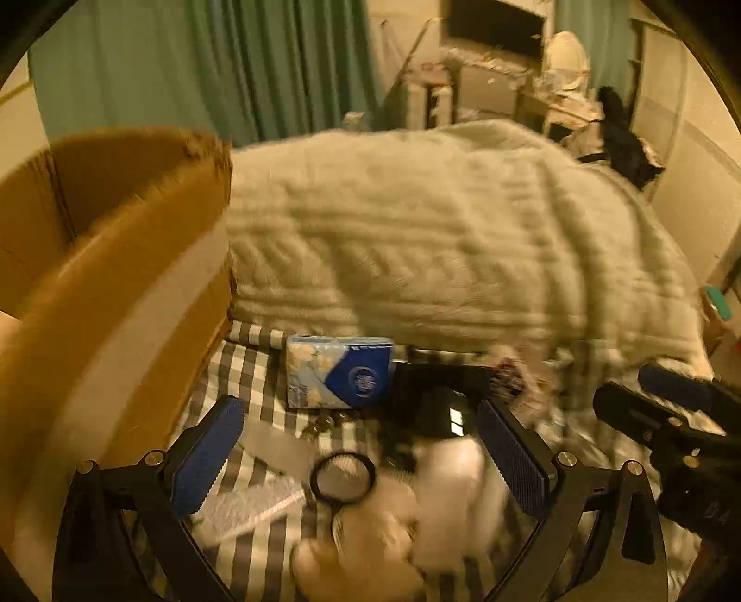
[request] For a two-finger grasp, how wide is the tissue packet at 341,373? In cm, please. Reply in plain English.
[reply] To fit around the tissue packet at 341,373, the fingers should spread 6.4 centimetres.
